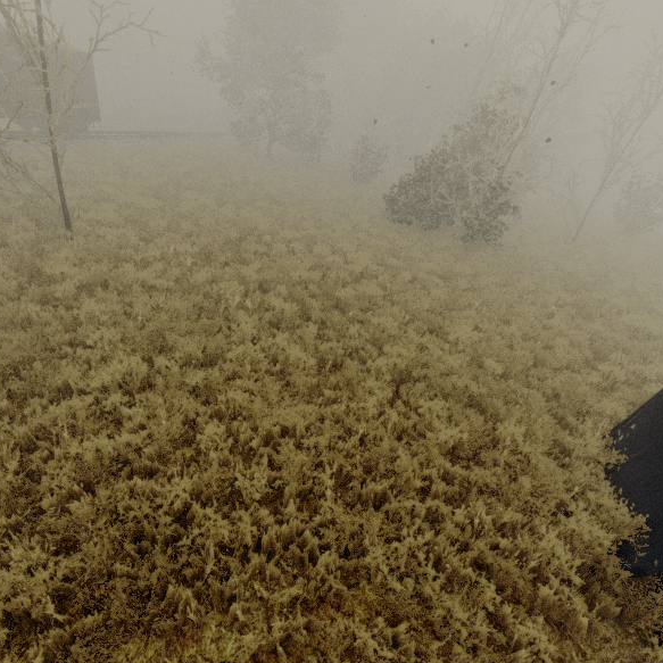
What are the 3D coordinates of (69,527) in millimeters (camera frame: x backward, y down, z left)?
(-3804, 2026, 2715)

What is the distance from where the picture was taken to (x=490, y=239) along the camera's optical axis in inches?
656

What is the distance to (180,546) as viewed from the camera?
414 cm

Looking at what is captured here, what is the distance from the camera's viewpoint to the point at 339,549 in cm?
430

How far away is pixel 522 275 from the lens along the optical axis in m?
13.4

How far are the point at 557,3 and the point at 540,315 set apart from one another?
35.2 ft

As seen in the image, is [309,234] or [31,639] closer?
[31,639]

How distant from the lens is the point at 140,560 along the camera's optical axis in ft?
12.9

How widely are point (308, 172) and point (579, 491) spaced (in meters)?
28.7

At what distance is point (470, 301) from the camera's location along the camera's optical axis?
1138 cm

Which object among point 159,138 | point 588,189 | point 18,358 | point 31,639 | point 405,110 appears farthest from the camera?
point 588,189

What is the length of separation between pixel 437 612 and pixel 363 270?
31.1 ft

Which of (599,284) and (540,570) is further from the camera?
(599,284)

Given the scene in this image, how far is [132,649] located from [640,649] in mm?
5116

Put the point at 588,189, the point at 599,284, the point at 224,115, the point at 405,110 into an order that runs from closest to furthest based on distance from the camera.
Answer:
the point at 599,284, the point at 405,110, the point at 224,115, the point at 588,189

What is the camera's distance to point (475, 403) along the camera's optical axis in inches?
283

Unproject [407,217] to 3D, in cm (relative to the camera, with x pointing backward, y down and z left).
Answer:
(-2032, -640, -427)

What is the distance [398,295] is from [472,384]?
4840 millimetres

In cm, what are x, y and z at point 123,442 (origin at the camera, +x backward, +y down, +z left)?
(-470, 143, 268)

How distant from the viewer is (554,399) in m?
7.79

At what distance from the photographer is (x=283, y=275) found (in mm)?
10436

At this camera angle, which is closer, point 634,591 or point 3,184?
point 634,591
